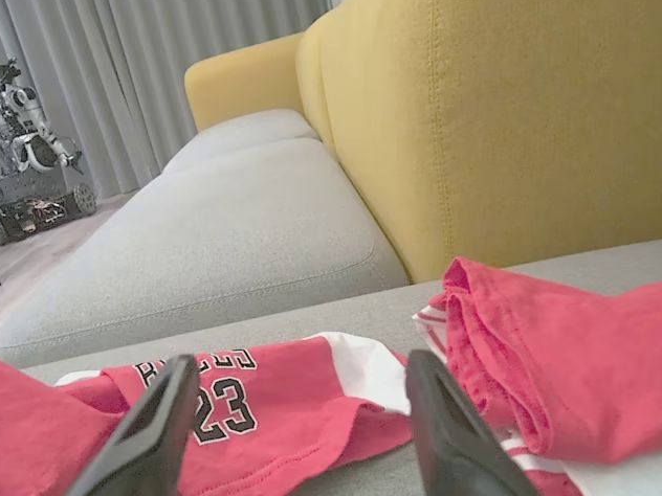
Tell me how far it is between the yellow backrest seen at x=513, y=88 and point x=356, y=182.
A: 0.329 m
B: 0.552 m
B: 0.552 m
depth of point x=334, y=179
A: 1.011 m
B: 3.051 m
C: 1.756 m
A: 1.011 m
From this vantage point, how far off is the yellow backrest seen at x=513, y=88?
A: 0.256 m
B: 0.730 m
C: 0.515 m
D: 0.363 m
C: 0.515 m
